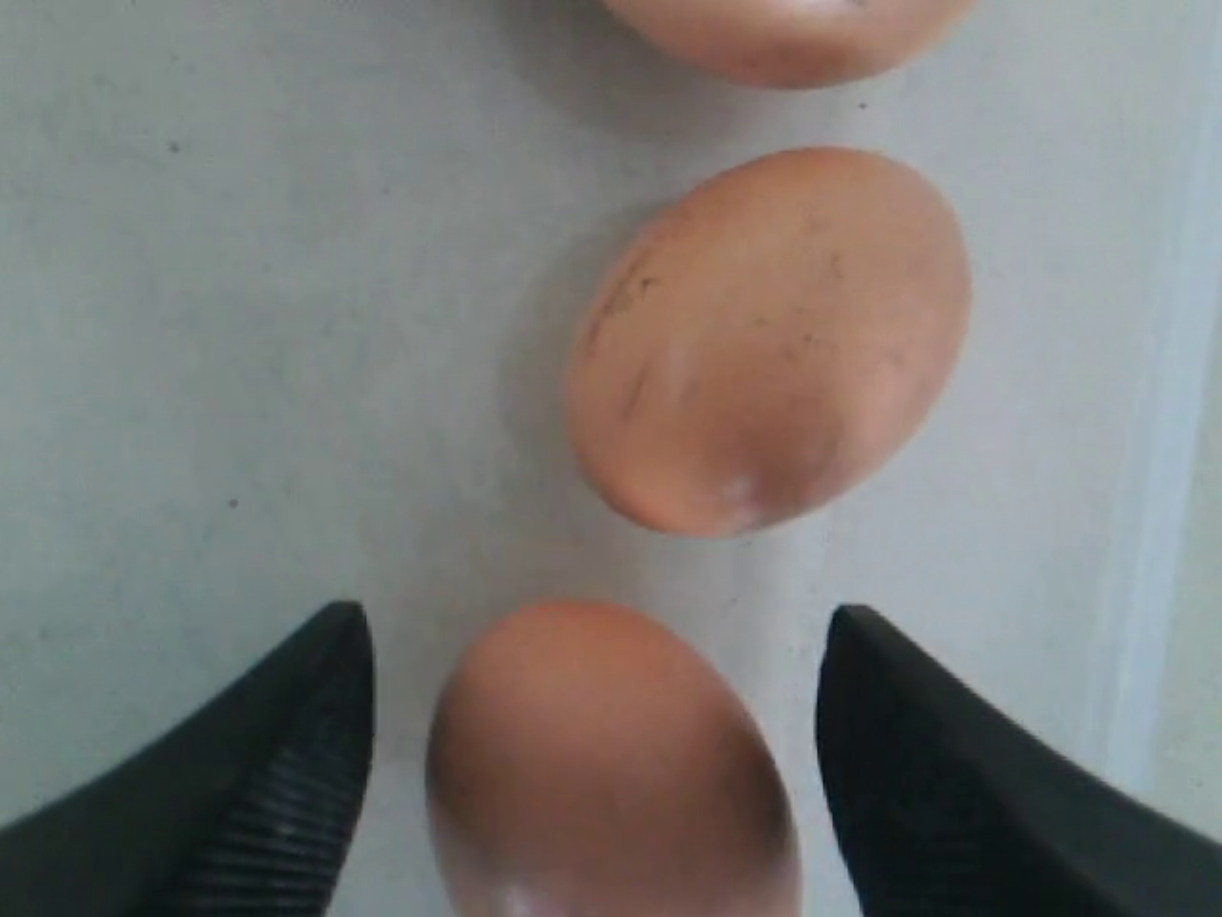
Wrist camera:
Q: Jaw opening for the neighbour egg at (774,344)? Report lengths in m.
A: That'd be about 0.055 metres.
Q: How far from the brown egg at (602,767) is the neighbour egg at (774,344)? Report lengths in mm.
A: I get 50 millimetres.
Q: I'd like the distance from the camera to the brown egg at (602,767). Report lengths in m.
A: About 0.101 metres from the camera.
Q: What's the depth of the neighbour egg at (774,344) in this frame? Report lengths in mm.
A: I'd say 105 millimetres.
